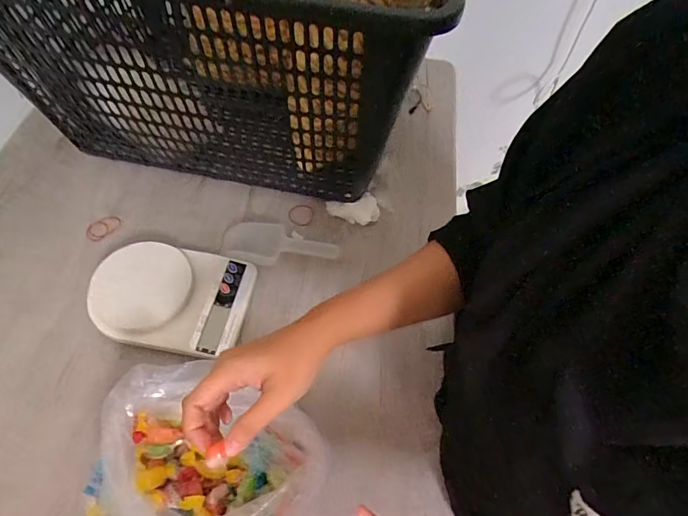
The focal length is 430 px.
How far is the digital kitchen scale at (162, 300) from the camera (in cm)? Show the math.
Edge pixels: (89, 282), (245, 314)
True size ≈ 19.1 cm
Size in pixels = √((245 − 89)² + (314 − 282)²) = 159 px
Distance from the camera = focal length × true size ÷ size in pixels = 430 × 19.1 ÷ 159 = 51.7 cm
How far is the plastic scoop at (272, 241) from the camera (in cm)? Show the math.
Edge pixels: (220, 248), (339, 248)
True size ≈ 15.6 cm
Size in pixels = 339 − 220 = 119 px
Distance from the camera = focal length × true size ÷ size in pixels = 430 × 15.6 ÷ 119 = 56.4 cm
